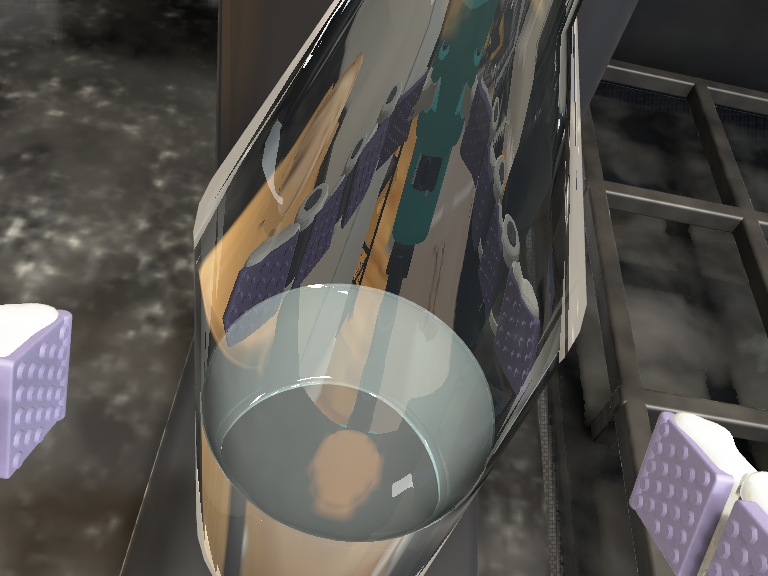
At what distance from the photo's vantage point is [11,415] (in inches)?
4.69

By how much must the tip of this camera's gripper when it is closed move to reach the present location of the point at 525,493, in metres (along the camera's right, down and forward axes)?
(0.060, 0.058, 0.148)

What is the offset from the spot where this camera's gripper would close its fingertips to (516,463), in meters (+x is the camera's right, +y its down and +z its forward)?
(0.058, 0.048, 0.156)

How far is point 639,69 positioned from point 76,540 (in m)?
0.41

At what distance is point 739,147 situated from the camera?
49.1cm

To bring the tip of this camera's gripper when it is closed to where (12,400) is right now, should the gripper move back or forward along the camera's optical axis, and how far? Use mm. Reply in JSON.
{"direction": "back", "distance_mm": 29}

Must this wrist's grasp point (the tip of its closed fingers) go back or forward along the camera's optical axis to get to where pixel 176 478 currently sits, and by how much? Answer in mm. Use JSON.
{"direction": "forward", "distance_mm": 106}

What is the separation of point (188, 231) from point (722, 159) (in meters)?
0.30

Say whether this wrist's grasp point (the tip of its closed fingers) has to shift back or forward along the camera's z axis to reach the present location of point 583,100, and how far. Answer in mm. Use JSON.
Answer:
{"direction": "forward", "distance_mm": 54}

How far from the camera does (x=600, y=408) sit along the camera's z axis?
1.082ft

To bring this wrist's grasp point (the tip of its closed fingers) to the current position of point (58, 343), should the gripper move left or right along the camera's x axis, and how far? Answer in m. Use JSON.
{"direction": "left", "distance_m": 0.056}

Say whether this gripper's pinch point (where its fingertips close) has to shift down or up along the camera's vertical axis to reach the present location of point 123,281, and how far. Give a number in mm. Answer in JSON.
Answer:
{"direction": "up", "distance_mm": 28}

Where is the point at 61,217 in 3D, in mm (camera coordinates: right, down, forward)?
(-150, -33, 343)

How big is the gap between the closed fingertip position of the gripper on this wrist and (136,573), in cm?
13.0

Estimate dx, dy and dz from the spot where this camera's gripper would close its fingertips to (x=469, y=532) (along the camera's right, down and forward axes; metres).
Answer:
(0.034, 0.062, 0.114)

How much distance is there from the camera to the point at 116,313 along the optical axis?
31.4 centimetres

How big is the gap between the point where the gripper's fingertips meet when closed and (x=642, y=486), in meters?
0.06

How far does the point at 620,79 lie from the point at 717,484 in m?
0.39

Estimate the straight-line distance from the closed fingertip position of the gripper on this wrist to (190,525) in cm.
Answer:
12.6

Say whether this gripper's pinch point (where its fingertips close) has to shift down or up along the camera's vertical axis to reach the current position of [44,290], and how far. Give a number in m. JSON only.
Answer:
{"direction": "up", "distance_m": 0.024}
